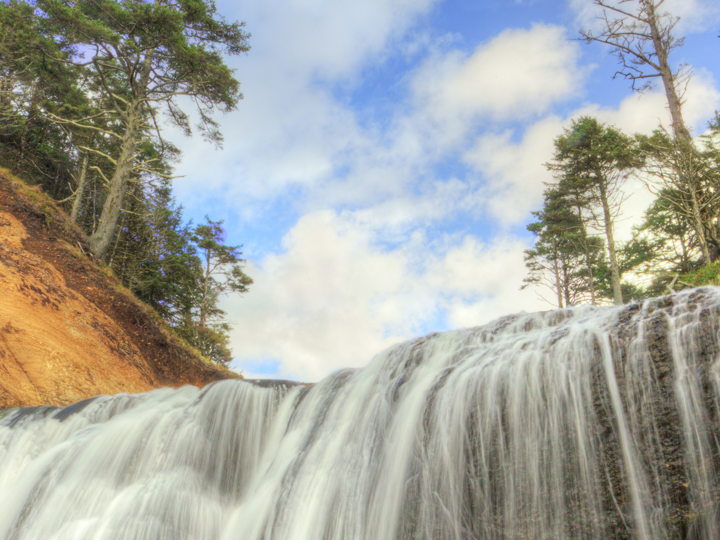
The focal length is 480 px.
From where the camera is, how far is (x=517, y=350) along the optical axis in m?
4.81

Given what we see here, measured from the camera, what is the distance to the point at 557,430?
3.94m

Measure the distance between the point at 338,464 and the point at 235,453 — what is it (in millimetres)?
1852

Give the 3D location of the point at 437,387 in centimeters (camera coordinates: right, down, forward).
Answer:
(81, 130, 495)

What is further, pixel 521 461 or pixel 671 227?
pixel 671 227

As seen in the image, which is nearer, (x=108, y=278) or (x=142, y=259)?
(x=108, y=278)

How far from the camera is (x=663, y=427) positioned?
356 centimetres

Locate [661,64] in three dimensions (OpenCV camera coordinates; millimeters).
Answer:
(9895, -6442, 17537)

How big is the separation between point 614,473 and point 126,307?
14456 millimetres

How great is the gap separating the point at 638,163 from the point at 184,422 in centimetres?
2160

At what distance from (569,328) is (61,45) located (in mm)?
20666

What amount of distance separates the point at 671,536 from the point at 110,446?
6.53m

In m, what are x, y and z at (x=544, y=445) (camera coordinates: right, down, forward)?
(1.56, 1.54, 3.94)

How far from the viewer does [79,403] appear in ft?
25.2

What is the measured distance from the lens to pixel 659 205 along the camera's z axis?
28.8 metres

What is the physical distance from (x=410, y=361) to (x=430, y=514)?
201 centimetres

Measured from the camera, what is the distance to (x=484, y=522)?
392 centimetres

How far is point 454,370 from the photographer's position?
5024 mm

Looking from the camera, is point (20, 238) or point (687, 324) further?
point (20, 238)

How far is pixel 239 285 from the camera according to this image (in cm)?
2854

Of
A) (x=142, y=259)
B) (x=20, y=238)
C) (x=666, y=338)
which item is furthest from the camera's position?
(x=142, y=259)

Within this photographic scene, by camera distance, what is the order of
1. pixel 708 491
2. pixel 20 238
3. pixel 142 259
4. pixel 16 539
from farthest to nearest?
pixel 142 259 → pixel 20 238 → pixel 16 539 → pixel 708 491

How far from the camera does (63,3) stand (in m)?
16.3
